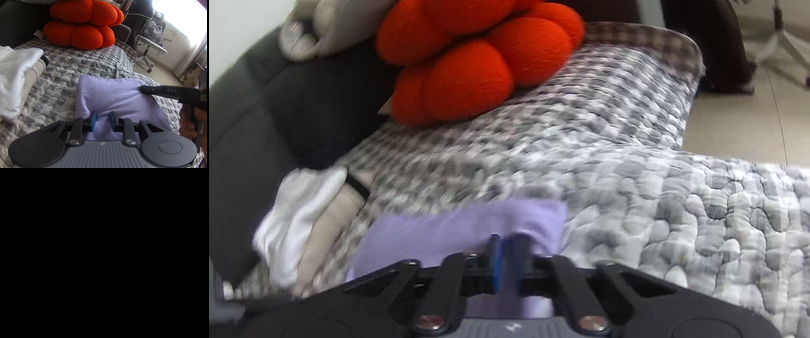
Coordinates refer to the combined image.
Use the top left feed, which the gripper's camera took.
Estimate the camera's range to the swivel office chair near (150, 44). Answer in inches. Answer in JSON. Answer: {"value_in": 45.2}
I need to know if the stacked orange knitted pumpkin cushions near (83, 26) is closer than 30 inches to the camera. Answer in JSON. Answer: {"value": true}
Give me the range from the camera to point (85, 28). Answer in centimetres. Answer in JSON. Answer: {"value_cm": 31.5}
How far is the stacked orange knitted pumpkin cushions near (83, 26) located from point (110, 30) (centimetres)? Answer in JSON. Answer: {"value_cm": 17.0}
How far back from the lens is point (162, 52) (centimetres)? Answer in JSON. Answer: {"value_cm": 116.5}
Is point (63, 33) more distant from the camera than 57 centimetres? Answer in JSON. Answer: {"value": false}
